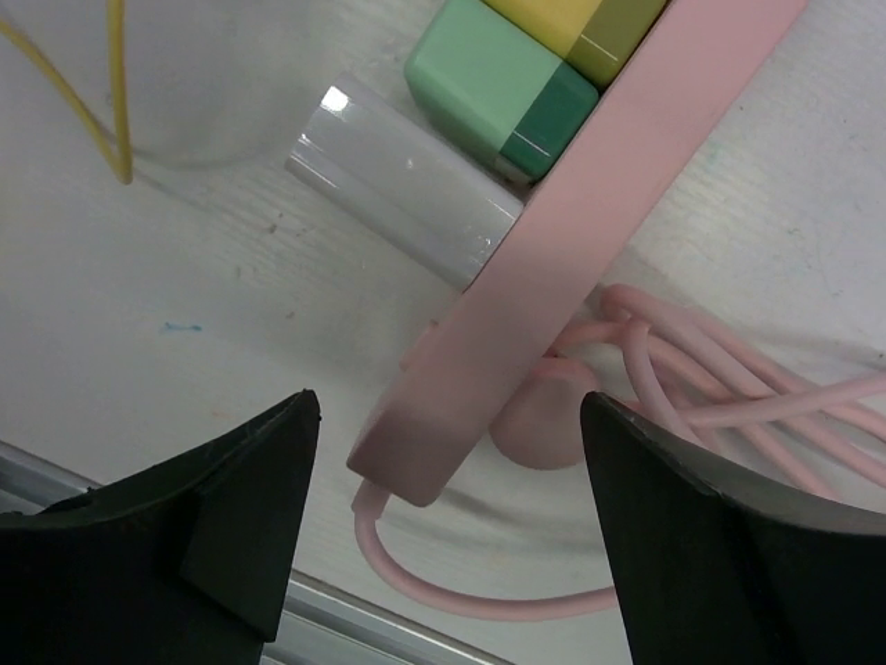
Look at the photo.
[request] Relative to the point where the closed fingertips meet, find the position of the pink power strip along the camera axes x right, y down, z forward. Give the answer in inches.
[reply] (2.4, -3.5, -0.8)
